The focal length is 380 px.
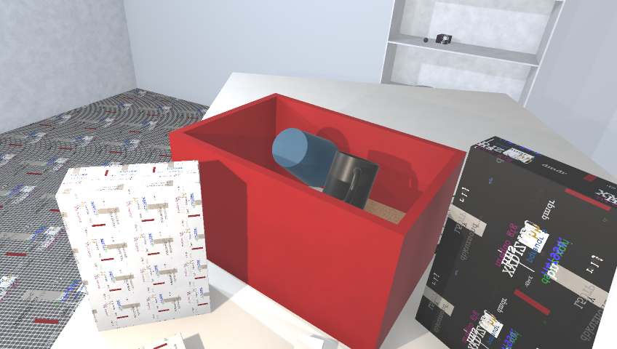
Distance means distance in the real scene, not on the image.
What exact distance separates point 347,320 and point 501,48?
7.339 feet

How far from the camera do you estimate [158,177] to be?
46.0cm

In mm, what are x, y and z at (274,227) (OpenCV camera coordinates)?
(-46, 72, 526)

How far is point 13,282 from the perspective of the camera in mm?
1691

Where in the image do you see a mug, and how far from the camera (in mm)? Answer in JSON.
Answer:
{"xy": [344, 177], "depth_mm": 563}

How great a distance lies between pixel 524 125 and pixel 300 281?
1145 millimetres

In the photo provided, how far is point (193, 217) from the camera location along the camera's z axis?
1.558 ft

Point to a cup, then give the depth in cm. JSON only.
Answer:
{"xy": [304, 155], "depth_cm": 59.4}

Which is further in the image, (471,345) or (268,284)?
(268,284)

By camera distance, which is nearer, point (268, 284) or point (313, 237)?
point (313, 237)

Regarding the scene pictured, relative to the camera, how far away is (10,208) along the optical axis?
212.5 cm

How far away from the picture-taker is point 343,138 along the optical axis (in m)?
0.704

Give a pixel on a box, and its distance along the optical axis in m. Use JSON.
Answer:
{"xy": [137, 241], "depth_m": 0.470}

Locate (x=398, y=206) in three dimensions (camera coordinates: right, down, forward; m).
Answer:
(0.163, 0.057, 0.694)

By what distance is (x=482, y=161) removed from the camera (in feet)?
1.410

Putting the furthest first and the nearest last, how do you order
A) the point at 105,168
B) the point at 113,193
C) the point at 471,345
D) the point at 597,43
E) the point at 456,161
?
the point at 597,43, the point at 456,161, the point at 471,345, the point at 105,168, the point at 113,193

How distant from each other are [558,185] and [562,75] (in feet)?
8.042

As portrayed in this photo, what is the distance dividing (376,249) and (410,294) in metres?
0.235

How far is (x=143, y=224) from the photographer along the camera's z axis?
0.460 m

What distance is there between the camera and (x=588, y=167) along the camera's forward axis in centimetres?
108.4
